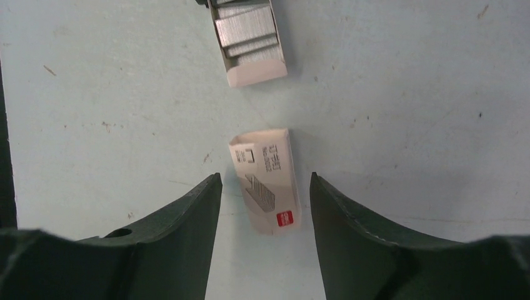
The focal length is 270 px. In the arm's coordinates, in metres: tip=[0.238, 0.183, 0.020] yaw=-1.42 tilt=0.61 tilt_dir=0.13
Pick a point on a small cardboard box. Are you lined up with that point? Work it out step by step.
Small cardboard box: at (260, 148)
Going straight down, the gripper lands at: (264, 180)
Error right in the picture ~ -0.003 m
Error up in the picture ~ 0.022 m
Picture right, in the arm's axes = (cos(yaw), sin(yaw)) = (cos(-1.42), sin(-1.42)) = (0.150, -0.989)
Picture up, in the arm's axes = (-sin(yaw), cos(yaw)) = (0.989, 0.150)
Move = error right * picture right + error up * picture up = -0.003 * (0.150, -0.989) + 0.022 * (0.989, 0.150) = (0.021, 0.006) m
Goal = tip + move = (0.238, 0.183) + (0.021, 0.006) = (0.259, 0.189) m
Length of the move = sqrt(0.021**2 + 0.006**2) = 0.022 m
Lined up (within 0.02 m)? 0.022 >= 0.02, so no
